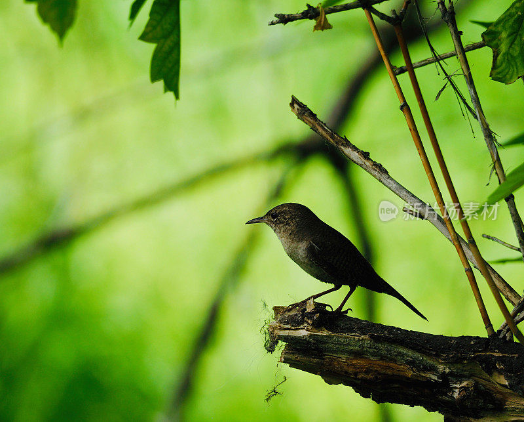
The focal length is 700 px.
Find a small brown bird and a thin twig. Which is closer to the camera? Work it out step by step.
Small brown bird: at (324, 252), depth ≈ 43.3 cm
Thin twig: at (430, 168), depth ≈ 33.9 cm
Comparison: 33.9 < 43.3
Closer: thin twig
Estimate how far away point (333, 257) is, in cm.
43.2
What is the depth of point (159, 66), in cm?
34.2
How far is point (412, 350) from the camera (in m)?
0.369
